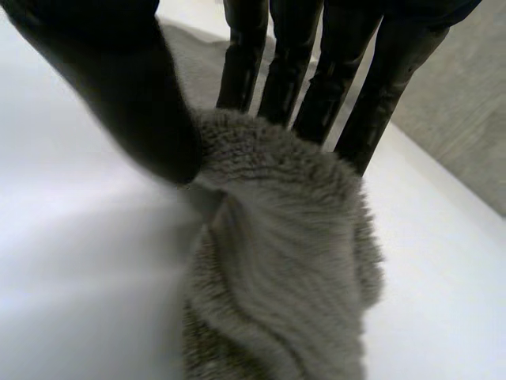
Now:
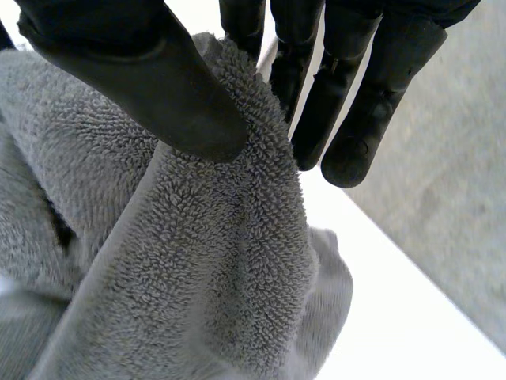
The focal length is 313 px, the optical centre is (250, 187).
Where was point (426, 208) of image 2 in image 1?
[491, 133]
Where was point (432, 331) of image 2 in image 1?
[503, 257]
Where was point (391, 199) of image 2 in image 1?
[449, 126]
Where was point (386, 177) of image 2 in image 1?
[443, 103]
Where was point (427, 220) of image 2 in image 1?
[491, 146]
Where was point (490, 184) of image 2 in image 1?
out of view
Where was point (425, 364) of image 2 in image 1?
[503, 288]
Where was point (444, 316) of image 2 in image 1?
out of view
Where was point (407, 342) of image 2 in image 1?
[482, 267]
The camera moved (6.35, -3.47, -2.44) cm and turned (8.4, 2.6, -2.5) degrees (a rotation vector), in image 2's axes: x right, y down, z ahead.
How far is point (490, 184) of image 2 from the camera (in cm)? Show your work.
In image 1: out of view, so can't triangulate
Depth by eye: about 52.1 cm
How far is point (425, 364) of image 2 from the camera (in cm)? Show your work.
In image 1: (503, 288)
Lens distortion: small
Without the rotation = (503, 288) rotated by (-8.4, -2.6, 2.5) degrees = (489, 348)
Disparity in x = 489 - 425 = 64 px
Pixels from centre = 489 - 250 = 239 px
Depth = (focal length * move right - pixels from centre * move ahead) / disparity = (313 * 6.35 - 239 * (-2.44)) / 64 = (1987.55 - (-583.16)) / 64 = 2570.71 / 64 = 40.2 cm
